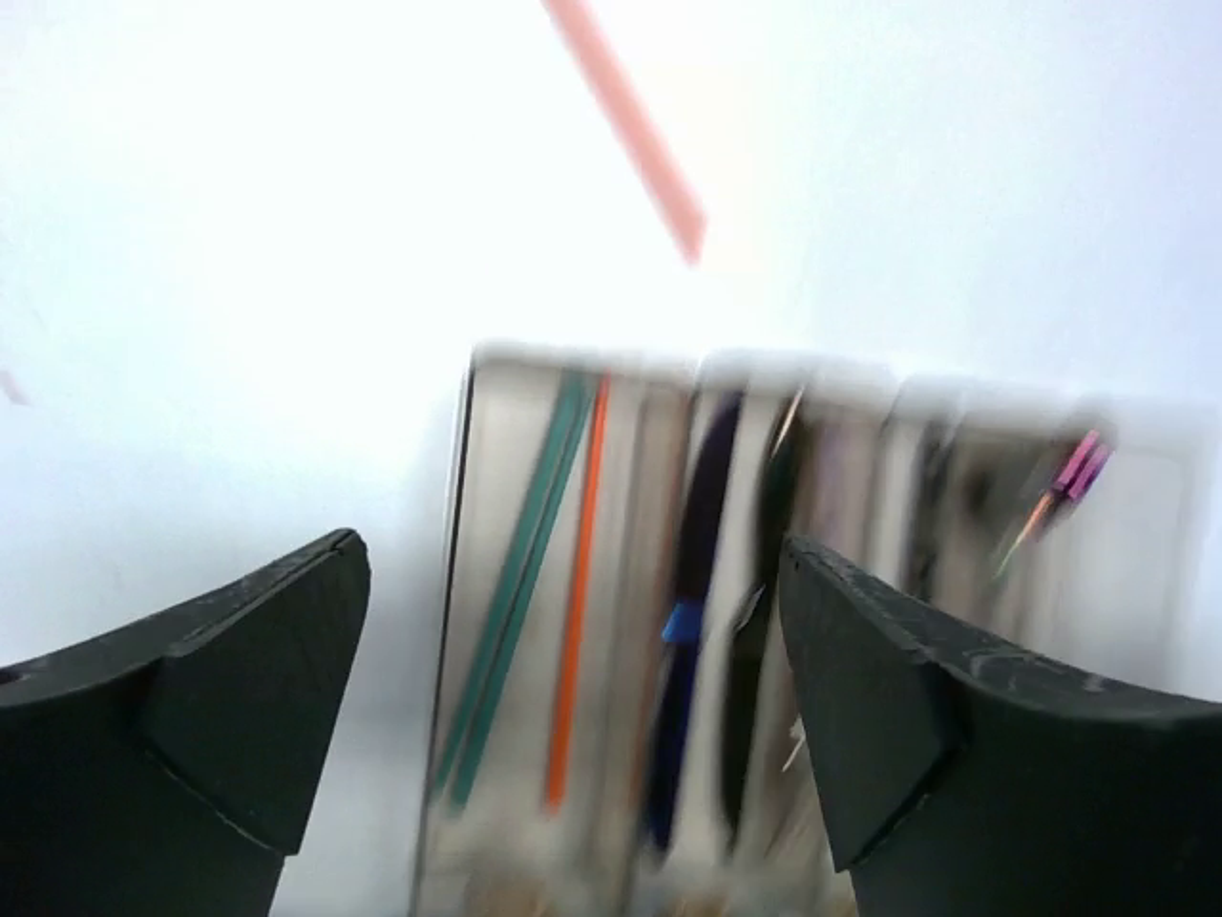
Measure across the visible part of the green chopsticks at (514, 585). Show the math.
Real size ~ 19.0 cm
Edges: (450, 792), (582, 373)
Apparent size = sqrt((582 - 450)**2 + (792 - 373)**2) = 439 px
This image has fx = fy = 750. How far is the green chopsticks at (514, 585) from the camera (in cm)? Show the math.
Distance = focal length * real size / apparent size = 750 * 19.0 / 439 = 32.5 cm
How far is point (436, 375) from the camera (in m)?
0.308
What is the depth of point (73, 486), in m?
0.282
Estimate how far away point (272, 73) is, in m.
0.285
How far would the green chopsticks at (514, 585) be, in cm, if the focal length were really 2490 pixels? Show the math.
Distance = focal length * real size / apparent size = 2490 * 19.0 / 439 = 107.8 cm
